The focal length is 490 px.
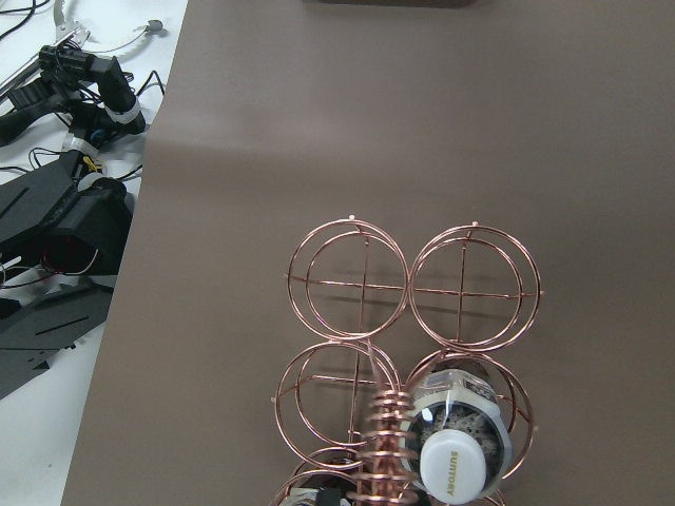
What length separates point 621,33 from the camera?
0.493 m

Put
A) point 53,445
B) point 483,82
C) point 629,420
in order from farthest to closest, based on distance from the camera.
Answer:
point 53,445 > point 483,82 > point 629,420

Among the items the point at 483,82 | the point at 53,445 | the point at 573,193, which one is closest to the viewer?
the point at 573,193

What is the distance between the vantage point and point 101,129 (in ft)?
2.067

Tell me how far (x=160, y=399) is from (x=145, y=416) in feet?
0.074

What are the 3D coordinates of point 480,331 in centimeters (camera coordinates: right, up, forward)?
(13.1, -7.0, 45.3)

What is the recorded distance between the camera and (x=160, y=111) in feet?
1.759

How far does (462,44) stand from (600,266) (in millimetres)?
262

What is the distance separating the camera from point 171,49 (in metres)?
0.671

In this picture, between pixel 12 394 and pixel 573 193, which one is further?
pixel 12 394

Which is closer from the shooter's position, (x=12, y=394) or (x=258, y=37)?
(x=258, y=37)

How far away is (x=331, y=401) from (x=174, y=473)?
0.163 metres

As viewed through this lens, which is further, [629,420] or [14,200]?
[14,200]

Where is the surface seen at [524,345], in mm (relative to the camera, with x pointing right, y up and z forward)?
(169, -81, 445)

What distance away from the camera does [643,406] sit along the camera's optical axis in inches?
16.69

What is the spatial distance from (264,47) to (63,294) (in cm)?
33.1

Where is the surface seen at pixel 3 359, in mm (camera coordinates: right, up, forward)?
(-359, -112, 524)

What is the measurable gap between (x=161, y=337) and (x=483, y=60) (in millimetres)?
430

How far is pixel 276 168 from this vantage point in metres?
0.507

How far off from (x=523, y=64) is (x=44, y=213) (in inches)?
19.89

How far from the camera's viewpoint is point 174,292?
0.494 meters

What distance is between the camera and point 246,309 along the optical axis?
482 millimetres

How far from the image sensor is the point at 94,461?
47.2cm
